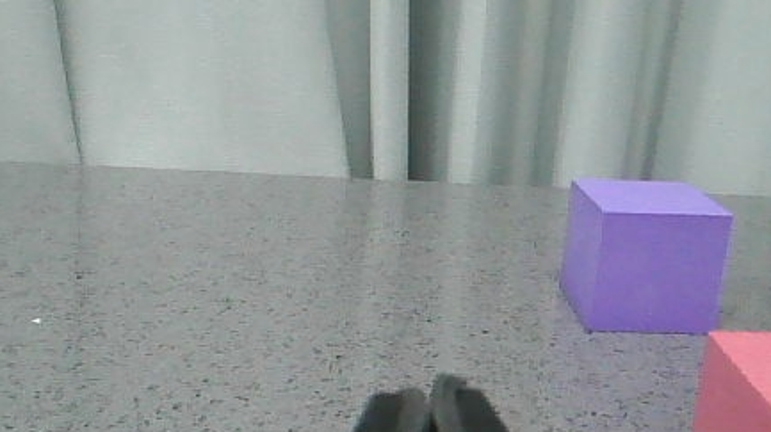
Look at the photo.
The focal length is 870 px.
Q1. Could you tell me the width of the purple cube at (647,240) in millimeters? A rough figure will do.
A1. approximately 79 mm

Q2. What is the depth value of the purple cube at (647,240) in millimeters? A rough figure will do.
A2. approximately 400 mm

